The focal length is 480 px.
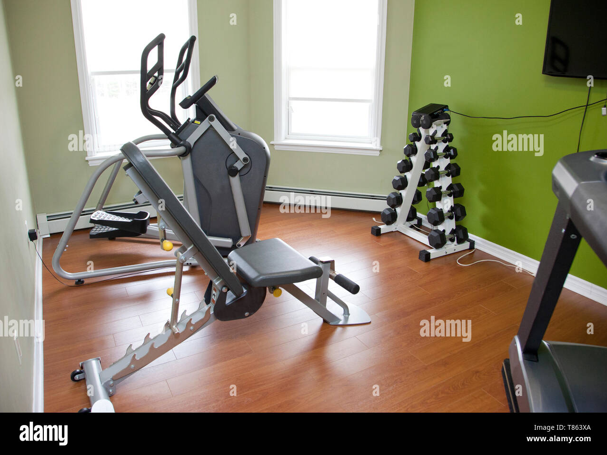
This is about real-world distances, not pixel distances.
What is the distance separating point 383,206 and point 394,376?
2.28m

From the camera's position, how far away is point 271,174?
4.48 m

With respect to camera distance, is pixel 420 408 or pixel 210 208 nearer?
pixel 420 408

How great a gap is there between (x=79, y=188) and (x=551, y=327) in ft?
11.1

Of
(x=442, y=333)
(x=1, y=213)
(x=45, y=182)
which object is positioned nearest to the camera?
(x=1, y=213)

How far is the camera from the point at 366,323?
2.51 meters

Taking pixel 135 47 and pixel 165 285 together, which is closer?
pixel 165 285

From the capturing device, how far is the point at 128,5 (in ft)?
12.0

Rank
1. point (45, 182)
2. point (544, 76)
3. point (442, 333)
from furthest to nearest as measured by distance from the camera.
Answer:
point (45, 182)
point (544, 76)
point (442, 333)

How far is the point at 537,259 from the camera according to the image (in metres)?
3.06

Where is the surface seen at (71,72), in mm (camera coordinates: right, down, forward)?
(-1716, -1147, 3559)

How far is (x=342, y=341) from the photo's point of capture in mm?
2365

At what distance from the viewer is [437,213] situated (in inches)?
129

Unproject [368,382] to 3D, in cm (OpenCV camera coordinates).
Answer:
(28, 67, 206)

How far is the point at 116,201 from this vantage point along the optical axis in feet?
12.9

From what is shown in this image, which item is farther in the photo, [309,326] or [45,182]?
[45,182]

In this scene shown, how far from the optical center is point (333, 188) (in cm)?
433

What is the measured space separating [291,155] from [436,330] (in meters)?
2.37

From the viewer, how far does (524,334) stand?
5.85 ft

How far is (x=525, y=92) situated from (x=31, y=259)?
3157mm

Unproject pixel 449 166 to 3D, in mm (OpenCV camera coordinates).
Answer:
(1007, -423, 3315)

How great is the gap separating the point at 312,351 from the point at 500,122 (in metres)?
2.02

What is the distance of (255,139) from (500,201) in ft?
5.61
